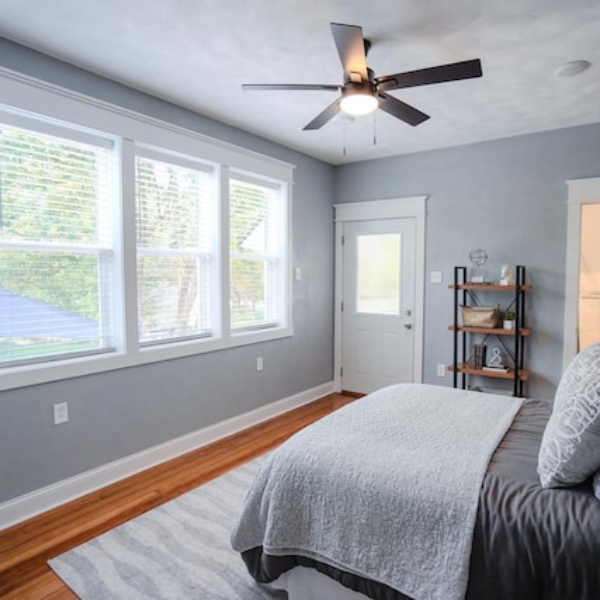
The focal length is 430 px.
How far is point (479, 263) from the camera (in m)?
4.133
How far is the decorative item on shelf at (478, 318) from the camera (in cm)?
388.3
